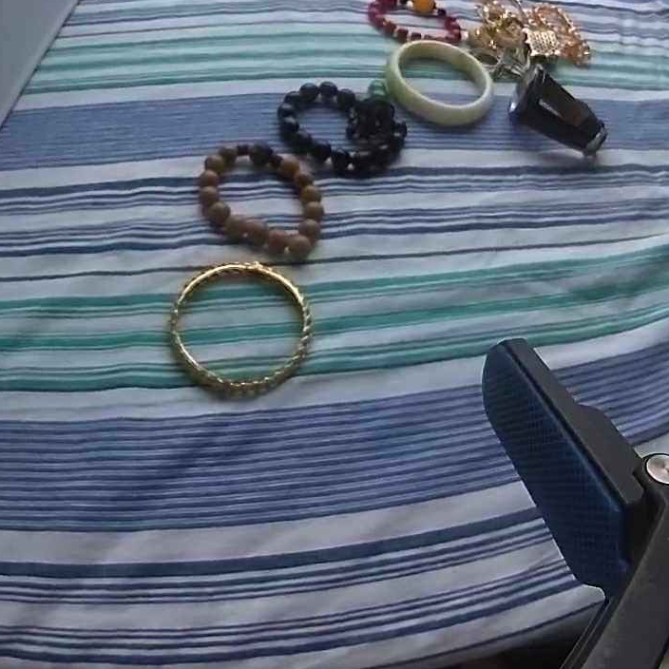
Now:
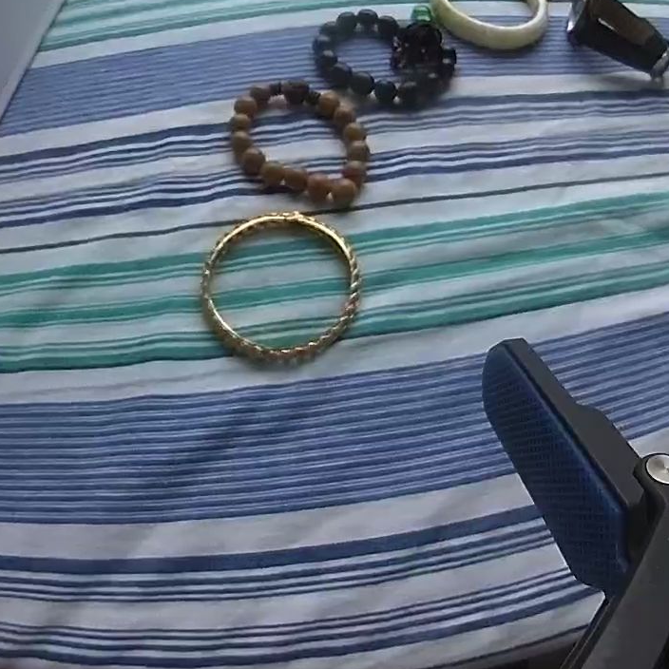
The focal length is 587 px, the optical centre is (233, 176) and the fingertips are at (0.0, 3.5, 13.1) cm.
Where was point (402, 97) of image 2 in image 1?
[355, 165]
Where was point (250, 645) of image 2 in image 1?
[209, 644]
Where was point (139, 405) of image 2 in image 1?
[110, 426]
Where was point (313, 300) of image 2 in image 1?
[269, 340]
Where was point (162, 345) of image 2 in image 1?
[132, 374]
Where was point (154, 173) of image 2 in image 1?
[128, 219]
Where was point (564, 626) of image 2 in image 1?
[493, 633]
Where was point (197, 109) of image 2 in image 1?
[170, 163]
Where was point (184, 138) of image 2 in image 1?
[157, 188]
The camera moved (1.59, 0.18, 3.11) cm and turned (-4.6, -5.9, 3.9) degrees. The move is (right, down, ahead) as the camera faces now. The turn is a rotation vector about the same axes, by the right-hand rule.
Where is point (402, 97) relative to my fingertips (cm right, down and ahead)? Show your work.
Same point in image 1: (355, 165)
Lens distortion: too large to triangulate
Depth by eye ≈ 29.9 cm
Right of the camera ≈ 8.9 cm
Down from the camera ≈ -4.2 cm
Offset = (right, down, depth) - fingertips = (8.9, -4.2, 29.9) - (0.0, 3.5, 13.1) = (8.9, -7.7, 16.8) cm
Between the fingers? no
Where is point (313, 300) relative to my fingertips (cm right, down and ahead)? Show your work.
Same point in image 1: (269, 340)
Lens distortion: small
Corrected for the turn = (269, 340) rotated by (4.6, 5.9, -3.9) degrees = (338, 287)
Parallax in x = 338 - 313 = 25 px
Pixels from centre = 338 - 233 = 105 px
Depth = (focal length · move right - pixels from centre · move ahead) / parallax = (587 · 1.59 - 105 · 3.11) / 25 = (933.33 - 326.55) / 25 = 606.78 / 25 = 24.3 cm
Right of the camera = (x - centre x) · depth / focal length = (313 - 233) · 24.3 / 587 = 3.3 cm
Down from the camera = (y - centre y) · depth / focal length = (300 - 176) · 24.3 / 587 = 5.1 cm
Offset = (right, down, depth) - fingertips = (3.3, 5.1, 24.3) - (0.0, 3.5, 13.1) = (3.3, 1.6, 11.2) cm
Between the fingers? no
